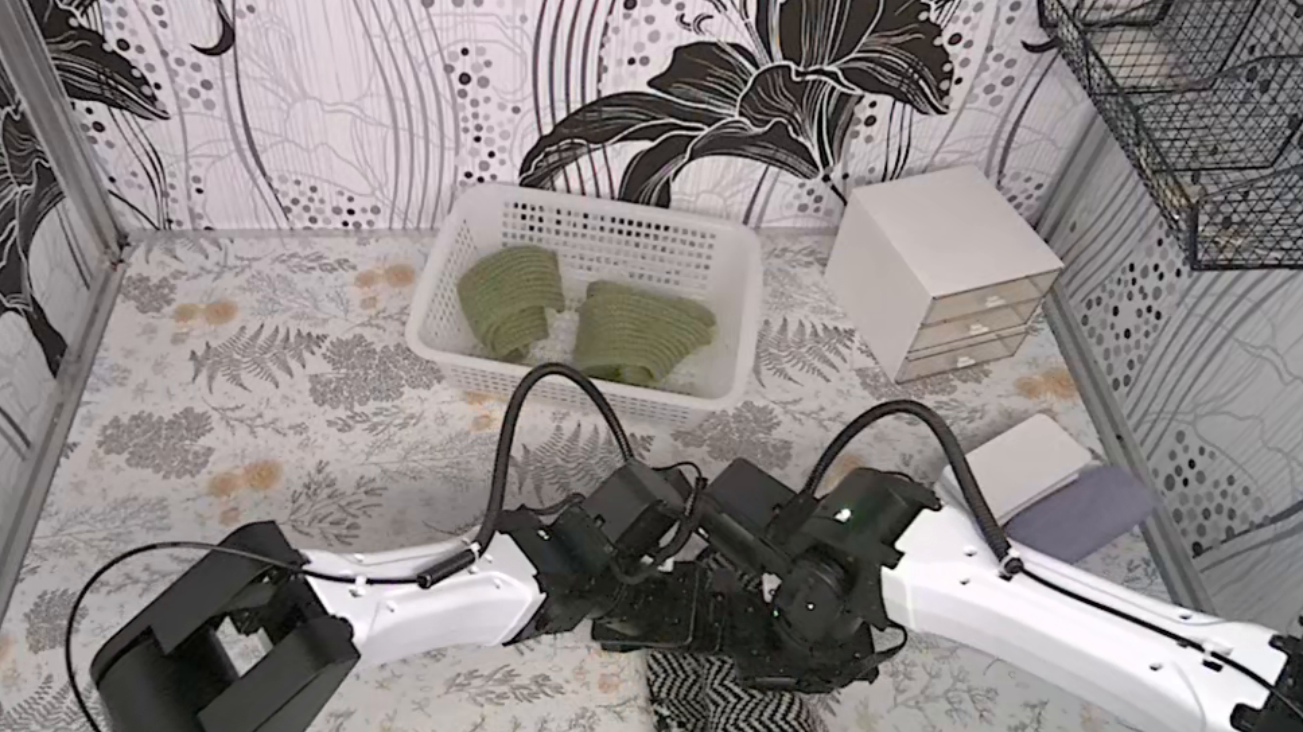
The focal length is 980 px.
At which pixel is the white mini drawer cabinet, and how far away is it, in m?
(938, 272), 0.999 m
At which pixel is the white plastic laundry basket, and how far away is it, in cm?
(661, 304), 105.3 cm
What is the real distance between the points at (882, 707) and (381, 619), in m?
0.55
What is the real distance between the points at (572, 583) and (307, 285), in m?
0.66
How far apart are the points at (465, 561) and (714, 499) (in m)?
0.19
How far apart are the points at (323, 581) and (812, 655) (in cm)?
36.6
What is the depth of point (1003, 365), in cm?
110.7
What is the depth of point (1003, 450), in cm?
98.2
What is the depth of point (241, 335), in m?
1.14
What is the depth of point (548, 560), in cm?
66.9
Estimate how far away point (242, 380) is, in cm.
110.1
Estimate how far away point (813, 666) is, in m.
0.68
